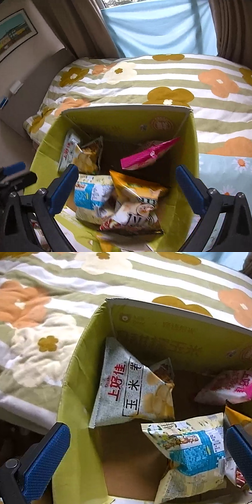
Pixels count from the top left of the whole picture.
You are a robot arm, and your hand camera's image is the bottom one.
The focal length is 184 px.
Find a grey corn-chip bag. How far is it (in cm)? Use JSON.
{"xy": [127, 389], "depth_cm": 21.5}
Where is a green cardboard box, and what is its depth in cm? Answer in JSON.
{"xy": [77, 381], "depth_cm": 17.1}
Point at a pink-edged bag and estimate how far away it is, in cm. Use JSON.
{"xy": [235, 387], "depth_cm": 27.2}
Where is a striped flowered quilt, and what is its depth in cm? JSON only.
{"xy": [35, 309], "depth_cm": 54.5}
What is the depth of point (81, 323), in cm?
57.3
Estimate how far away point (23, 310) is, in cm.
51.7
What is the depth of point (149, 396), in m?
0.218
